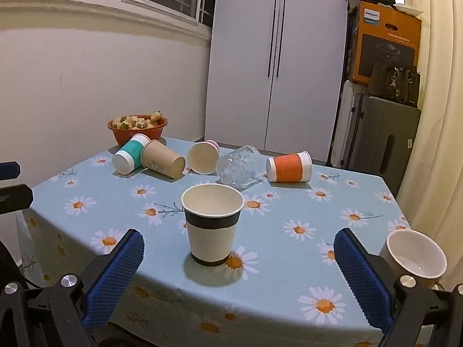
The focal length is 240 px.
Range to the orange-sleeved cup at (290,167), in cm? 50.8 centimetres
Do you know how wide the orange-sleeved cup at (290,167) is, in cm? 6.2 centimetres
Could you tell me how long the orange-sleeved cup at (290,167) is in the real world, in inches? 4.0 inches
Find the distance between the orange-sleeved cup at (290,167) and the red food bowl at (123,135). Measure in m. 0.447 metres
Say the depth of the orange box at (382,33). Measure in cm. 106.3 centimetres
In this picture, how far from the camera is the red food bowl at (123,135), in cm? 59.7 centimetres
